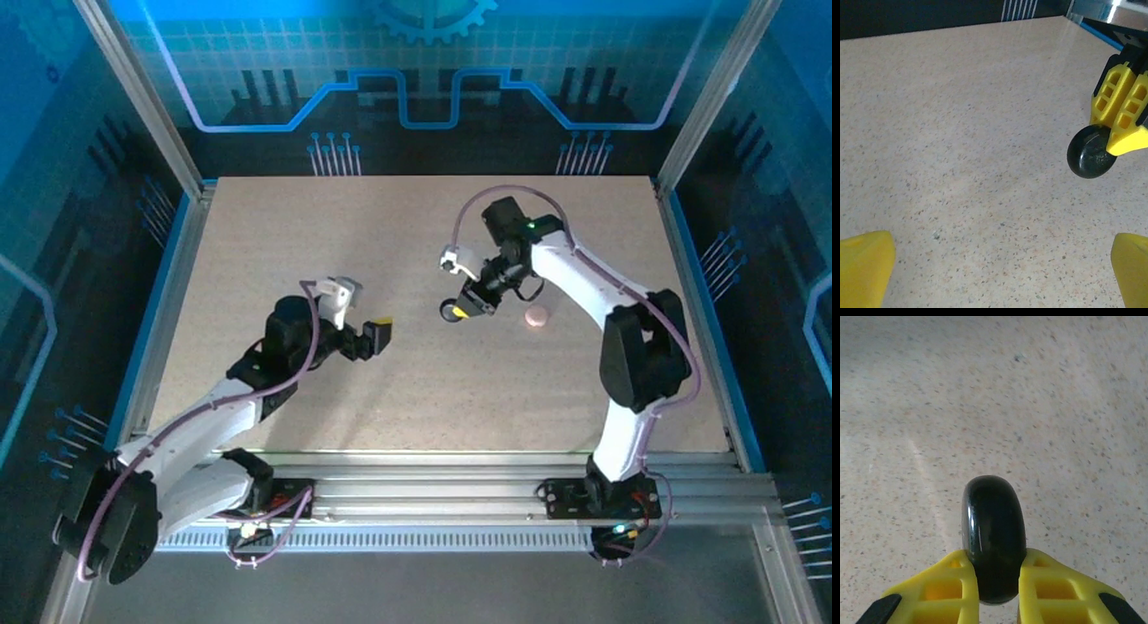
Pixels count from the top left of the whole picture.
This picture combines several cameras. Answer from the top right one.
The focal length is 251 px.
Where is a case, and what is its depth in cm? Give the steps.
Pixel: (1090, 151)
Opposite edges: (1085, 127), (1095, 177)
Size in pixels = sqrt((1095 - 1085)^2 + (177 - 127)^2) = 51 px
True size ≈ 4.4 cm
Depth = focal length * true size / size in pixels = 251 * 4.4 / 51 = 21.7 cm
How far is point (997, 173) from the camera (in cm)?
32.6
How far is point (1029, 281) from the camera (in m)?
0.246
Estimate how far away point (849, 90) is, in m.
0.376
